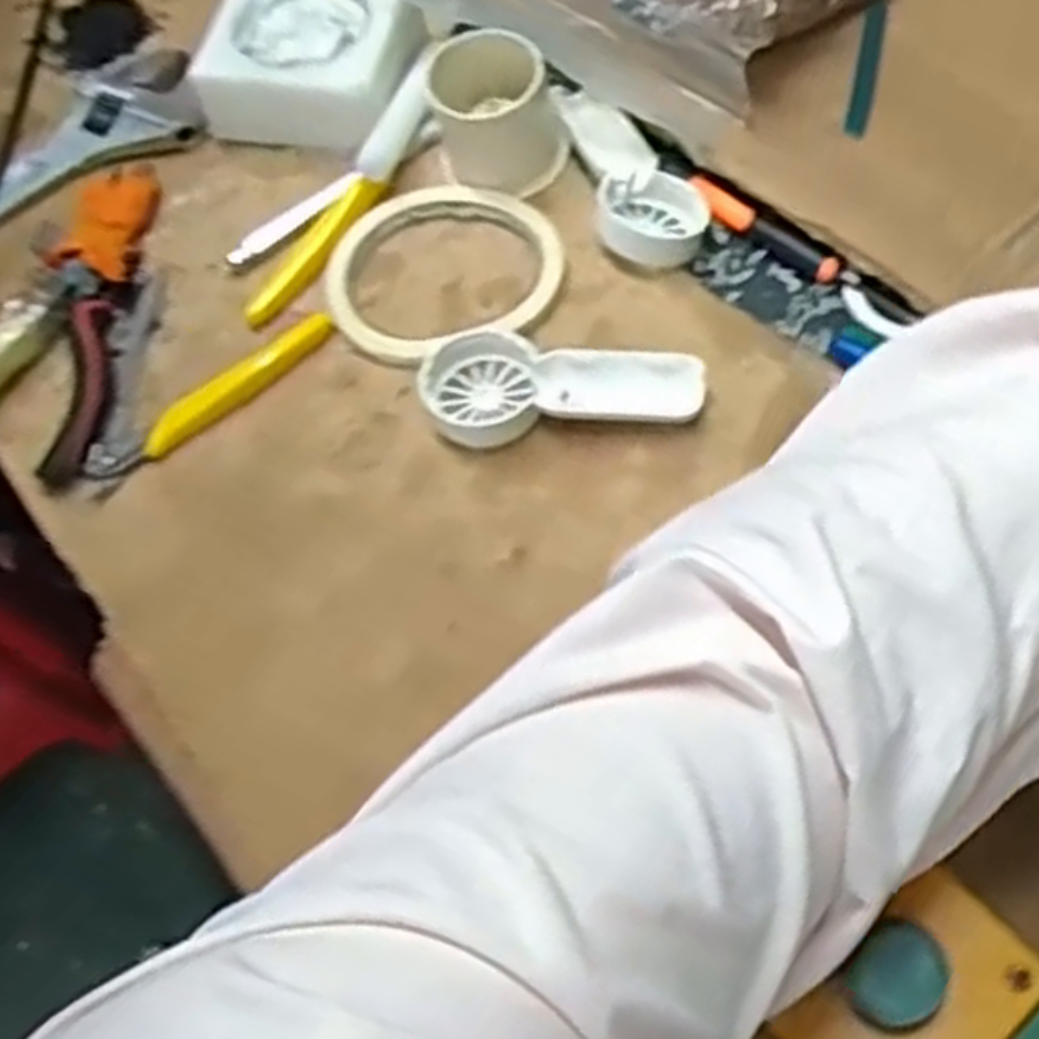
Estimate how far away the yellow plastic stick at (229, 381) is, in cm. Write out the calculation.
Endpoints: (142, 448), (332, 323)
Actual size ≈ 9.5 cm
Size in pixels = √((332 - 142)² + (448 - 323)²) = 227 px
Focal length ≈ 1250 px
Depth = focal length · actual size / size in pixels = 1250 · 9.5 / 227 = 52.3 cm
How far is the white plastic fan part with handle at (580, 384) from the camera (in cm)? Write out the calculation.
Endpoints: (420, 400), (703, 362)
Actual size ≈ 11.6 cm
Size in pixels = √((703 - 420)² + (400 - 362)²) = 286 px
Depth = focal length · actual size / size in pixels = 1250 · 11.6 / 286 = 50.7 cm
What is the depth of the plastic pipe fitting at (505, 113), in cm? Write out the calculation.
Endpoints: (496, 29), (496, 191)
Actual size ≈ 7.1 cm
Size in pixels = 191 - 29 = 162 px
Depth = focal length · actual size / size in pixels = 1250 · 7.1 / 162 = 54.8 cm
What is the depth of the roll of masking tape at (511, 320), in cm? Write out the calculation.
Endpoints: (322, 272), (566, 272)
Actual size ≈ 10.5 cm
Size in pixels = 566 - 322 = 244 px
Depth = focal length · actual size / size in pixels = 1250 · 10.5 / 244 = 53.8 cm
